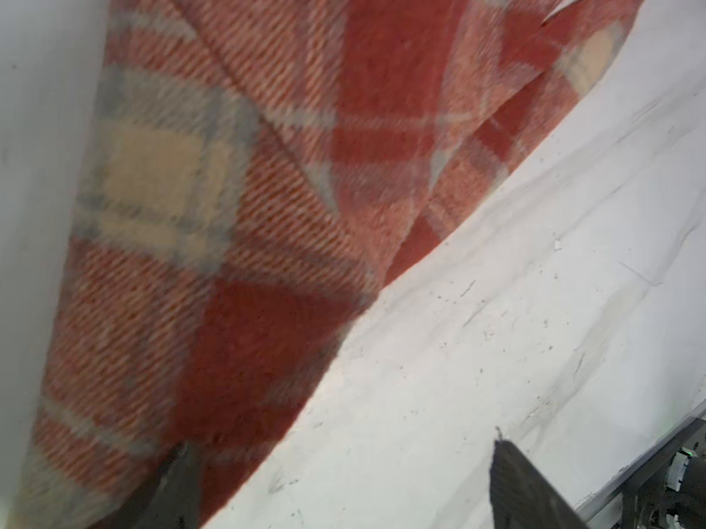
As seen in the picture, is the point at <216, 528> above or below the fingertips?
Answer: In the picture, the point at <216, 528> is below the fingertips.
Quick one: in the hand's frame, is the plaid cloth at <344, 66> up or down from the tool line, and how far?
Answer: It's 7 centimetres up in the gripper's frame.
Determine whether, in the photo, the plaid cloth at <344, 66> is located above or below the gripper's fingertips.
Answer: The plaid cloth at <344, 66> appears above the gripper's fingertips in the photo.
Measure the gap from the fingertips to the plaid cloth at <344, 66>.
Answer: It measures 9 centimetres.
